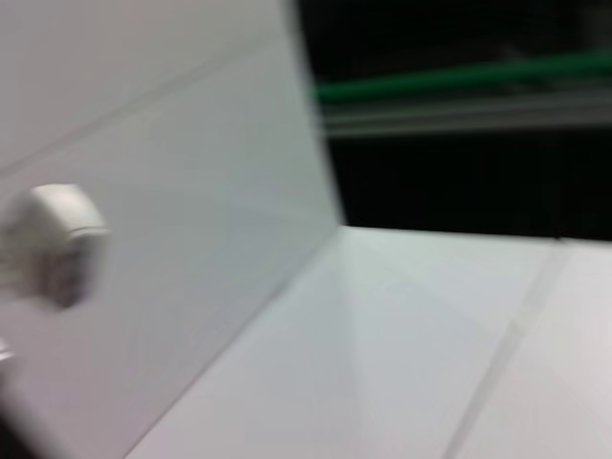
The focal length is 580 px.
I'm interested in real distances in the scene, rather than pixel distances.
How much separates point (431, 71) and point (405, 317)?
879 millimetres

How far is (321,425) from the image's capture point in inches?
26.12

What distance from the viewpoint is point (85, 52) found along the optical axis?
2.065 ft

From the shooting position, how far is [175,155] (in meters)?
0.731

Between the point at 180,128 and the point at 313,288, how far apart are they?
0.322 metres

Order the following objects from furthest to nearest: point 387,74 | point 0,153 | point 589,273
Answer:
point 387,74 → point 589,273 → point 0,153

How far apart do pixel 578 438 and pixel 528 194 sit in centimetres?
83.8

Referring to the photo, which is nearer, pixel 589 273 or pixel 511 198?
pixel 589 273

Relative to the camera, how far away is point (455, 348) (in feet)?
2.284

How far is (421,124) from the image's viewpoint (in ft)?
4.617

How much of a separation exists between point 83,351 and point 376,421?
0.343 metres

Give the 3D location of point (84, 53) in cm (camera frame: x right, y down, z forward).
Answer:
(-24.5, -19.2, 62.9)

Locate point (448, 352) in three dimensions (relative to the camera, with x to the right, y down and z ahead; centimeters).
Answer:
(16.3, 14.5, 69.6)

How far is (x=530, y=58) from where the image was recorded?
49.70 inches

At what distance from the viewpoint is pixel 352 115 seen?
1.625m

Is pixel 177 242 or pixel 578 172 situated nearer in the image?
pixel 177 242

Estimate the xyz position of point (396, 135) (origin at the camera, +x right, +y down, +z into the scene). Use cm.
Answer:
(21.2, -24.2, 146.1)

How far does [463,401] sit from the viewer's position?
2.057ft

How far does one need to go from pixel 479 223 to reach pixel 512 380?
84.6cm

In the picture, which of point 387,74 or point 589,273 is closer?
point 589,273

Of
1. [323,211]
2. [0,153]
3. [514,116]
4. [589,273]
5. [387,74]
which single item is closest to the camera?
[0,153]

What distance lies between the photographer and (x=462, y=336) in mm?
711

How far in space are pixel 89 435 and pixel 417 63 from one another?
3.924ft
